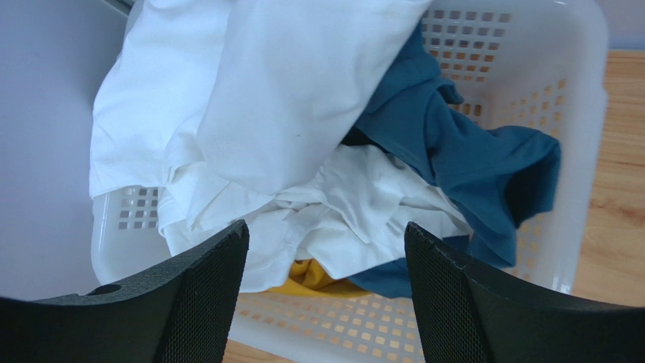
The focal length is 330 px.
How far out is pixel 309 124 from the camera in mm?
188

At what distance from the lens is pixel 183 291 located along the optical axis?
0.265 ft

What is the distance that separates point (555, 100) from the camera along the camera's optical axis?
0.646 feet

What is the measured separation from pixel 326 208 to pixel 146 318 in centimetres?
19.2

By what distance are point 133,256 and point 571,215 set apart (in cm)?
33.7

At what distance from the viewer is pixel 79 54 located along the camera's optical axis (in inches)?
10.40

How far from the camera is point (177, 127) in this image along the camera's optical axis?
24.8 cm

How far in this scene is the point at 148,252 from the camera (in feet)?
1.019

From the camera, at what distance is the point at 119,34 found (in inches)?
11.46

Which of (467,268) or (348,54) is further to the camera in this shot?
(348,54)

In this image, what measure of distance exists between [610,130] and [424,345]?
10.75 inches

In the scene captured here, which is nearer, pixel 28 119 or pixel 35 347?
pixel 35 347

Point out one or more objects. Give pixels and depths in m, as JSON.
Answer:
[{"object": "white perforated plastic basket", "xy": [587, 113], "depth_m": 0.181}]

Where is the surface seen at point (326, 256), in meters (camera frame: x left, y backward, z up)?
(0.001, -0.261, -0.057)

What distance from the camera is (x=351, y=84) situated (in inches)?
6.94

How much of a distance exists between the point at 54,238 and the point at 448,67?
0.350m

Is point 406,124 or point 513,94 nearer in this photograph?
point 406,124

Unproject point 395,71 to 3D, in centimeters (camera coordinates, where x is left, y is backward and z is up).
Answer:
(-4.1, -19.3, 6.7)
